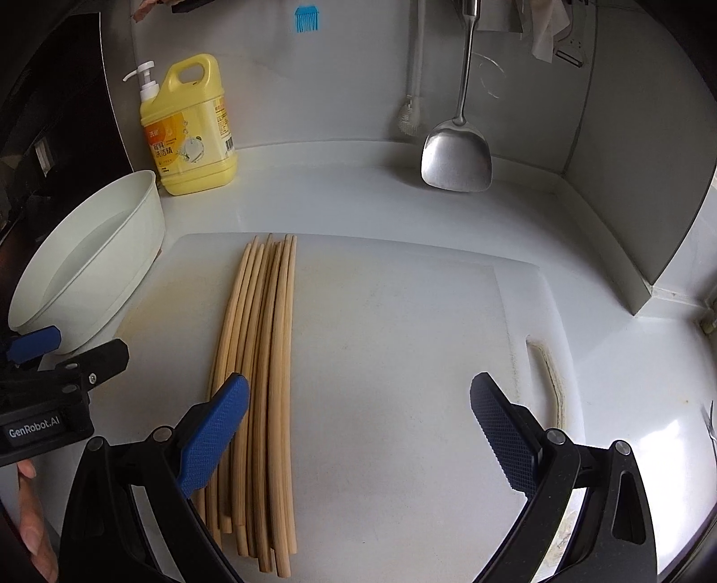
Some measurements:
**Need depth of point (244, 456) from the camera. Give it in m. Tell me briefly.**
Approximately 0.126 meters.

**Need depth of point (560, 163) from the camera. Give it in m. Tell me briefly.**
Approximately 0.332 meters.

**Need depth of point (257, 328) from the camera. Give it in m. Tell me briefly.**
Approximately 0.183 meters.

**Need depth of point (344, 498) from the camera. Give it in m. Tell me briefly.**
Approximately 0.121 meters.

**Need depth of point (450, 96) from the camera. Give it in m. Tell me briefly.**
Approximately 0.290 meters.

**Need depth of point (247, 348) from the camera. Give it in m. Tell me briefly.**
Approximately 0.169 meters.

